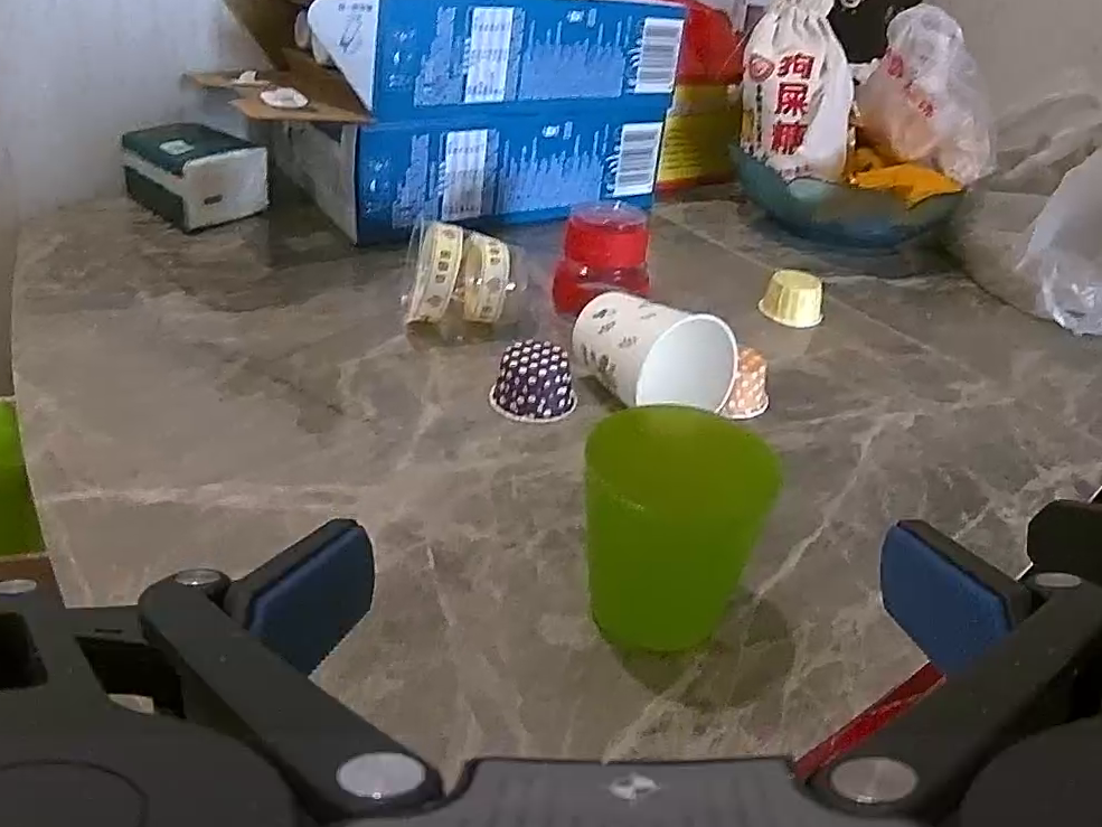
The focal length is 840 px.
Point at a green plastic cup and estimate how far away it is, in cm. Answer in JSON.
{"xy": [676, 531], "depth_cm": 28.6}
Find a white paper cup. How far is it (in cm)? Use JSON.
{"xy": [659, 351], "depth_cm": 43.8}
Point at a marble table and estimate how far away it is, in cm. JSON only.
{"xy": [235, 395], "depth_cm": 44.4}
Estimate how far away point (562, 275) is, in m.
0.58
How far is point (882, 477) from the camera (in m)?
0.46
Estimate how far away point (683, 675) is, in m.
0.32
